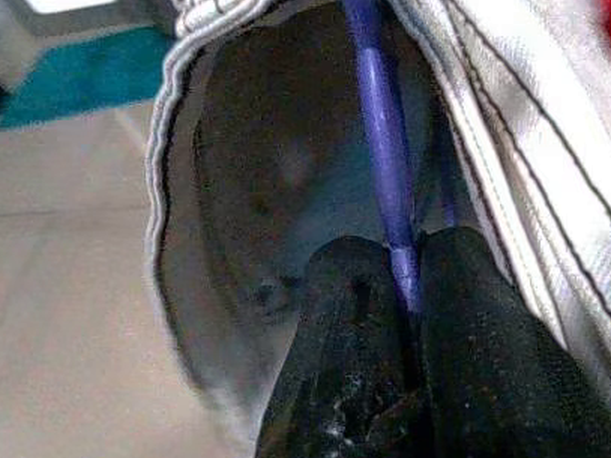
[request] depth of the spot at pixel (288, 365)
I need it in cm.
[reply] 6.8 centimeters
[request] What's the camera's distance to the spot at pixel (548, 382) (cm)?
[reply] 6.0 centimeters
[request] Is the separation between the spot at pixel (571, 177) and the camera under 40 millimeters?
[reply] no
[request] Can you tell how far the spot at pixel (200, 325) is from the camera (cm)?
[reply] 13.2 centimeters
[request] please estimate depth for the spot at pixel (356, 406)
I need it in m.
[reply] 0.061 meters
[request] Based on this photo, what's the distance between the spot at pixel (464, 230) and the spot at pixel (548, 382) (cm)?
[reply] 3.1 centimeters
